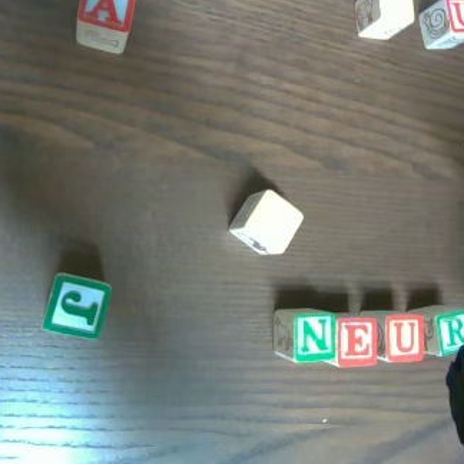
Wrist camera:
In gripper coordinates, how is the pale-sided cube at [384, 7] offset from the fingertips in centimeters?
Right: 12.0 centimeters, then up: 5.4 centimeters, then forward: 29.3 centimeters
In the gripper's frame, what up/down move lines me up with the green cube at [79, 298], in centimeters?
Down: 8.1 centimeters
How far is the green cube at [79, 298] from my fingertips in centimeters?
17.0 centimeters
